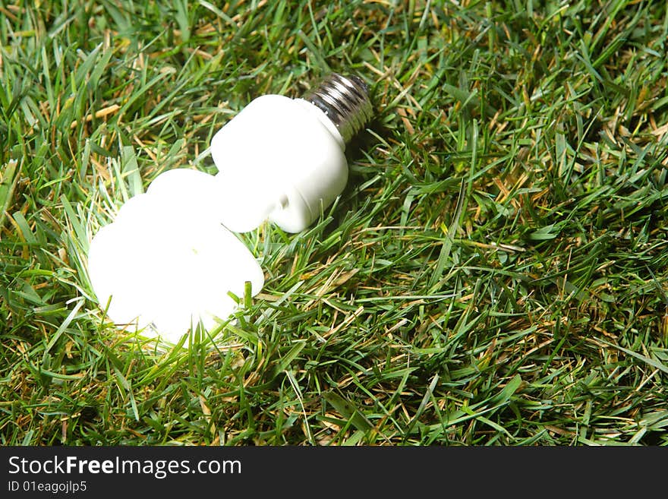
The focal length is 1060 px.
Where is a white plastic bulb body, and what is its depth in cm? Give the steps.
Location: (278, 164)
Edges: (228, 228), (322, 111)
Span in pixels = sqrt((322 - 228)^2 + (228 - 111)^2) = 150 px
True span: about 5.6 cm
Depth = focal length * true span / span in pixels = 1060 * 5.6 / 150 = 39.6 cm
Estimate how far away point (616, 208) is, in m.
0.429
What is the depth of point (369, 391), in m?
0.410
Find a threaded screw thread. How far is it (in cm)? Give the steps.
Location: (343, 102)
Edges: (322, 80), (363, 126)
Span in pixels = sqrt((363 - 322)^2 + (126 - 80)^2) = 62 px
True span: about 2.4 cm
Depth = focal length * true span / span in pixels = 1060 * 2.4 / 62 = 41.0 cm
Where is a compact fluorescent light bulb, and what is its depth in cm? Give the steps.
Location: (202, 209)
Edges: (108, 316), (363, 86)
Span in pixels = sqrt((363 - 108)^2 + (316 - 86)^2) = 343 px
True span: about 12.6 cm
Depth = focal length * true span / span in pixels = 1060 * 12.6 / 343 = 38.9 cm
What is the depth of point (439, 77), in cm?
44.9
